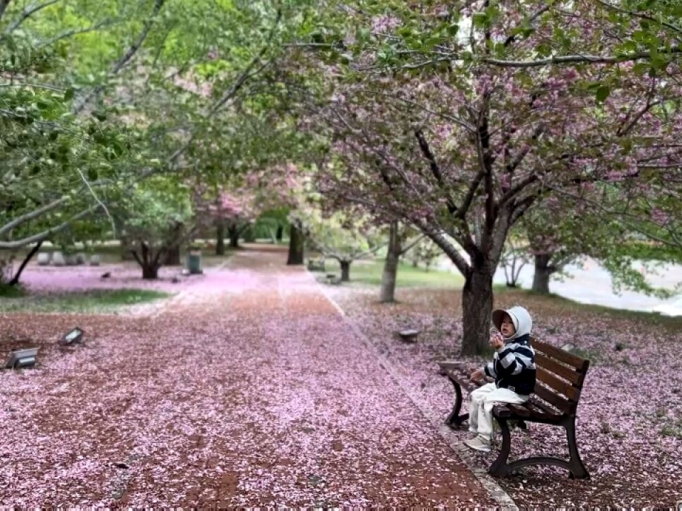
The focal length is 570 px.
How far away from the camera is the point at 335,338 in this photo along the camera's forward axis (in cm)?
1033

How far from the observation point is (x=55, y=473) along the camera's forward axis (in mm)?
4085

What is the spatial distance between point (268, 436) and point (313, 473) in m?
0.91

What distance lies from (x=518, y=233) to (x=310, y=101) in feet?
20.8

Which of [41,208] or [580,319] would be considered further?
[580,319]

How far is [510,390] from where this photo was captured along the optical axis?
4.30m

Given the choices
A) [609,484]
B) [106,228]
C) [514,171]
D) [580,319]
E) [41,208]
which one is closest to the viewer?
[609,484]

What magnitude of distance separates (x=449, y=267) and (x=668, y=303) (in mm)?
23123

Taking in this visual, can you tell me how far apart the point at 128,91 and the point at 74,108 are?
3.53ft

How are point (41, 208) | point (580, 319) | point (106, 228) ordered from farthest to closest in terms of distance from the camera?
point (106, 228) → point (580, 319) → point (41, 208)

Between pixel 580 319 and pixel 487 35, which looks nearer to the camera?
pixel 487 35

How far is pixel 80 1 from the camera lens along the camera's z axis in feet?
31.9

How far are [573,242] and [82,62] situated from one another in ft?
32.2

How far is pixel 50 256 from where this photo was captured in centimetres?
2891

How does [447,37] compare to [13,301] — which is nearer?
[447,37]

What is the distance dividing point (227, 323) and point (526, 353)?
8.34 metres

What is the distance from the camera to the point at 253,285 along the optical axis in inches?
785

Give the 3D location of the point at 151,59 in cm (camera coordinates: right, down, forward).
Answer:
(-347, -361, 1054)

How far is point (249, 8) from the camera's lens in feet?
26.7

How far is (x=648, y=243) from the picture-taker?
14.6 metres

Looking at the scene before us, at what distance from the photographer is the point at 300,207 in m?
22.2

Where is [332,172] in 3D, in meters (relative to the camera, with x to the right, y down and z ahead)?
(-0.16, -1.51, 10.27)

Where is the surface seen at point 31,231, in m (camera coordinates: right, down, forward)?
(-8.49, -0.67, 15.89)
